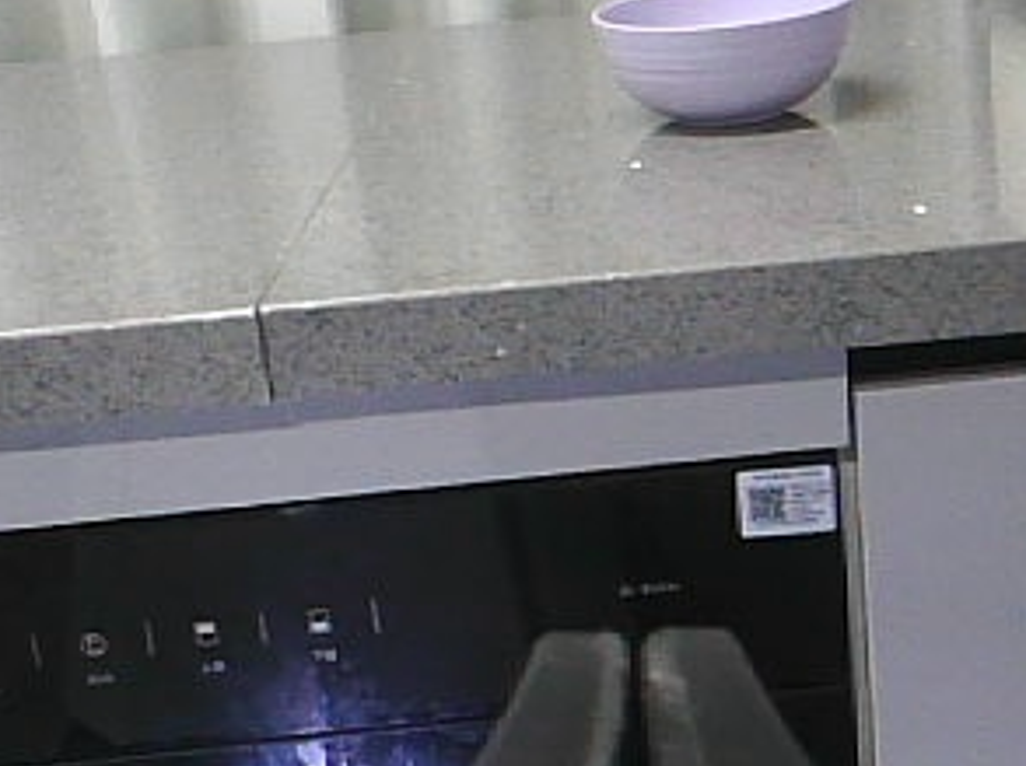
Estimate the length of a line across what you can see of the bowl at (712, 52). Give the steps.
Real size ≈ 11.5 cm
Opposite edges: (607, 52), (838, 52)
Size in the image = 838 - 607 = 231 px
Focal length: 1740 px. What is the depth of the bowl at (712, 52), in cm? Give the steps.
Distance = focal length × real size / size in the image = 1740 × 11.5 / 231 = 86.6 cm
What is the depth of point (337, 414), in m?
0.699
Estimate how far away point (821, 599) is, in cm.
74.2
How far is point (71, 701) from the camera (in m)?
0.749
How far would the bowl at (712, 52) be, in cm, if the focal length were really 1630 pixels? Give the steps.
Distance = focal length × real size / size in the image = 1630 × 11.5 / 231 = 81.1 cm
